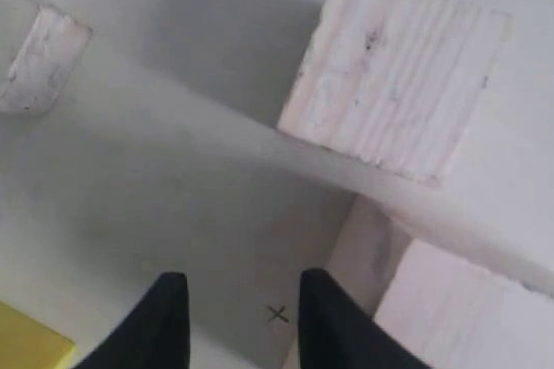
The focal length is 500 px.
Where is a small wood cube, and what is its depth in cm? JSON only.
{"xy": [401, 54], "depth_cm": 13.6}
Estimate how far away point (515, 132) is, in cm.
18.6
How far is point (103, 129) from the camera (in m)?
0.201
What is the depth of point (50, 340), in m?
0.200
